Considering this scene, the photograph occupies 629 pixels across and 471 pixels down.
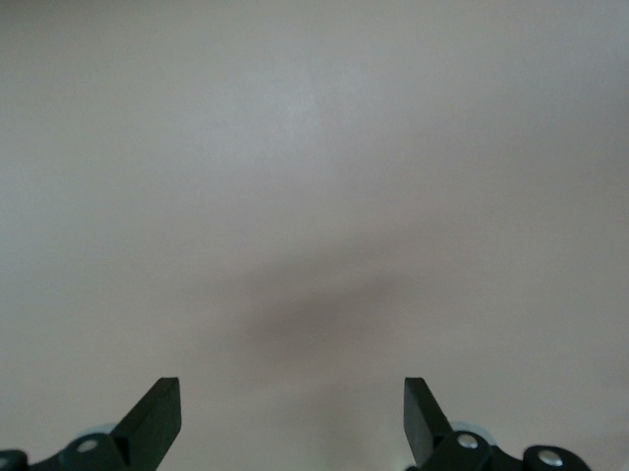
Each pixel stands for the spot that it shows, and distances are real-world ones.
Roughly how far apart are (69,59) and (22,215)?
8.99 inches

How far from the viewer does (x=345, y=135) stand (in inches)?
21.07

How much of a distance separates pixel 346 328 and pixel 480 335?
21.2 centimetres

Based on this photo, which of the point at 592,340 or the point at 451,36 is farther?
the point at 592,340

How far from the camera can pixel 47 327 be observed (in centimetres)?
57.0

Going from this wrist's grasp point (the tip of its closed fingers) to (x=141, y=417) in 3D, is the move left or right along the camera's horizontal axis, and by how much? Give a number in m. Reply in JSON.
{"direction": "left", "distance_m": 0.046}

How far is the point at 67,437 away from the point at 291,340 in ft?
1.289

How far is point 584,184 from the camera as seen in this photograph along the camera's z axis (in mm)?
560

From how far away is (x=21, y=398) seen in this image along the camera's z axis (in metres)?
0.589

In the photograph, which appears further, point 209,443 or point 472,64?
point 209,443

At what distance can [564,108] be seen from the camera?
53.9 centimetres

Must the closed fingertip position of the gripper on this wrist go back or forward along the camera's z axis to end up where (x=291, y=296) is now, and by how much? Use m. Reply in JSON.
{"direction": "forward", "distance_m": 0.411}

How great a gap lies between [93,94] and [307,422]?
0.580 meters

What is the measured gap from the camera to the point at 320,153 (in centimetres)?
53.9

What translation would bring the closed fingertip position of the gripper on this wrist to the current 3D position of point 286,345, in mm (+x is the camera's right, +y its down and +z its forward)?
(-38, 102, 425)

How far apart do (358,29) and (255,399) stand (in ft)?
1.864

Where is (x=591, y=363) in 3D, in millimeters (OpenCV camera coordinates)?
(444, 201, 612)

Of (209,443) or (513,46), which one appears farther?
(209,443)

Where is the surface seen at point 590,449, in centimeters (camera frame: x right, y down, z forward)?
(46.1, 35.6, 64.0)

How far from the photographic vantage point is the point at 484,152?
546 millimetres

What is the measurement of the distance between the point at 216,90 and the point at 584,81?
51.5 centimetres

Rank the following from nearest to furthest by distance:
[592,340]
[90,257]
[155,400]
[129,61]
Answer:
1. [155,400]
2. [129,61]
3. [90,257]
4. [592,340]

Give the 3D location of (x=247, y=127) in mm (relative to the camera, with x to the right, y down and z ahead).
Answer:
(-98, -157, 529)

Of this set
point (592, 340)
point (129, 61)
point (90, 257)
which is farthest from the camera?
point (592, 340)

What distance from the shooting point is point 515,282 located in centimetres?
58.3

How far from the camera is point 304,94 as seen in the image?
0.523 meters

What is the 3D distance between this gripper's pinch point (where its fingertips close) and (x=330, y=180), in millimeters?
410
